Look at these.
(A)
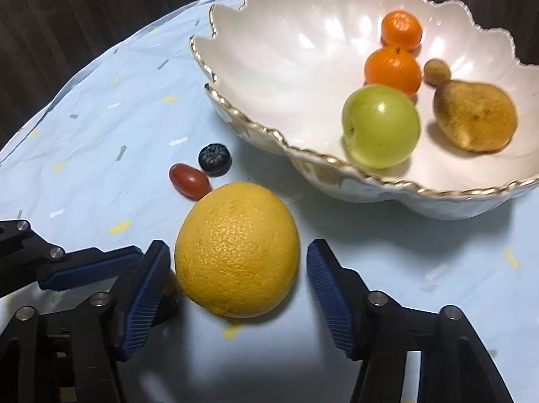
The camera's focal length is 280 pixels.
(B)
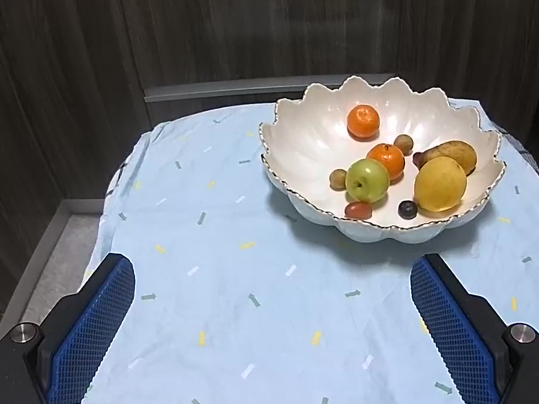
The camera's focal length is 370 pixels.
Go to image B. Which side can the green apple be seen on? right
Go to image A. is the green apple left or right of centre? right
